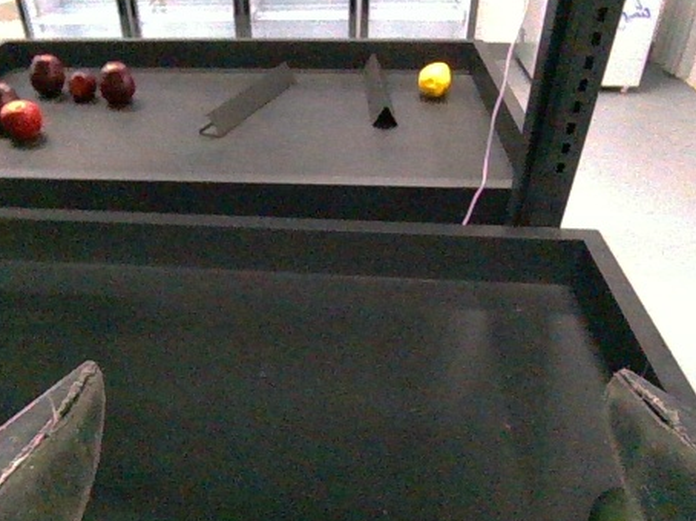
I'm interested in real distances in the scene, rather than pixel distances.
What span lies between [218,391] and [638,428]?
1.866 feet

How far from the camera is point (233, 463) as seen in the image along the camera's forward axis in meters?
0.55

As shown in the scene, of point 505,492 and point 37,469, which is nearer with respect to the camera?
point 37,469

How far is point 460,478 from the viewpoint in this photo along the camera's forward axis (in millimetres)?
552

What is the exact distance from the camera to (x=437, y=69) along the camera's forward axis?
131.1 centimetres

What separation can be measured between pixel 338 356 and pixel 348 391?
0.174 ft

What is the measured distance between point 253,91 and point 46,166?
45.4cm

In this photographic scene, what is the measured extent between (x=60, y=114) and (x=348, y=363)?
911 mm

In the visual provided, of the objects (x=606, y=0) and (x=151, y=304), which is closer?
(x=606, y=0)

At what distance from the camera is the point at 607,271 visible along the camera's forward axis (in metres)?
0.71

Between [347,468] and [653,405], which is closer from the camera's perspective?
[653,405]

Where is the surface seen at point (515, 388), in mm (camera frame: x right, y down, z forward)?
(173, 133, 647)

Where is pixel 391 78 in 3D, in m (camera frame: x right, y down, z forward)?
(0.100, -0.422, 1.423)

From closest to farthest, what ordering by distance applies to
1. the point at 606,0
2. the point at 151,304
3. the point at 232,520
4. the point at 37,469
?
the point at 37,469 < the point at 232,520 < the point at 606,0 < the point at 151,304

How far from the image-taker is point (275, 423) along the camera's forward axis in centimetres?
59.4

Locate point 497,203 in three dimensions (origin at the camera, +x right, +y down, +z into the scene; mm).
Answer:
(204, -79, 856)

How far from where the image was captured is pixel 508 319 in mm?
740

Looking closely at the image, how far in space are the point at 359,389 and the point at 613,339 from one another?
275 millimetres

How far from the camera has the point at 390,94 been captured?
1335mm

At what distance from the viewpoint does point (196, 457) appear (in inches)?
21.85

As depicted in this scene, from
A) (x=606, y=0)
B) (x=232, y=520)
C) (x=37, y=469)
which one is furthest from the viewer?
(x=606, y=0)

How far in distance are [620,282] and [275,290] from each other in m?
0.40

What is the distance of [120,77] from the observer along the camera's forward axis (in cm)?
124.4
